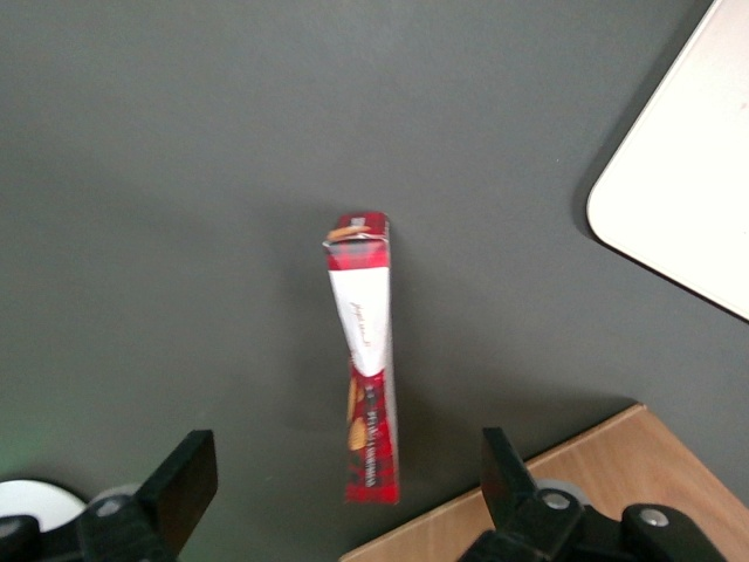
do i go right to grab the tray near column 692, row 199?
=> Yes
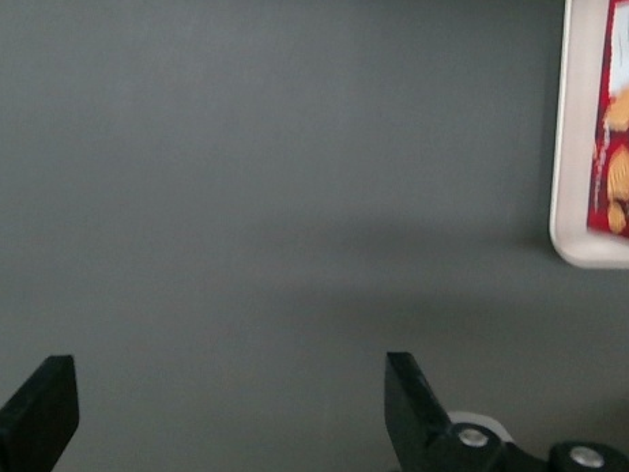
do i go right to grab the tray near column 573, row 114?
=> Yes
